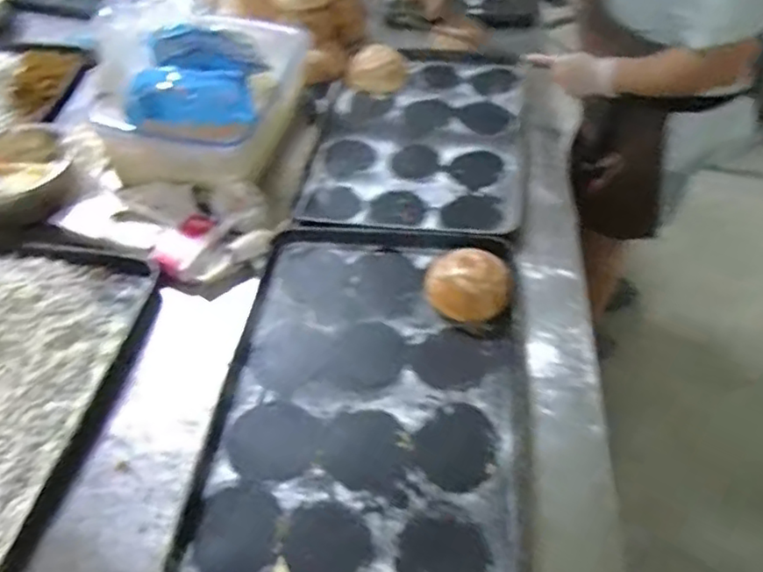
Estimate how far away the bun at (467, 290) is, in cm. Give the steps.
Edge pixels: (423, 285), (511, 285)
Physical span ≈ 13.1 cm
Apparent span = 511 - 423 = 88 px
Focal length ≈ 640 px
Depth = focal length · physical span / apparent span = 640 · 13.1 / 88 = 95.3 cm
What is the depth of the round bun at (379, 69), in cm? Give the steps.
Edge pixels: (345, 70), (407, 70)
Physical span ≈ 13.2 cm
Apparent span = 407 - 345 = 62 px
Depth = focal length · physical span / apparent span = 640 · 13.2 / 62 = 136.3 cm
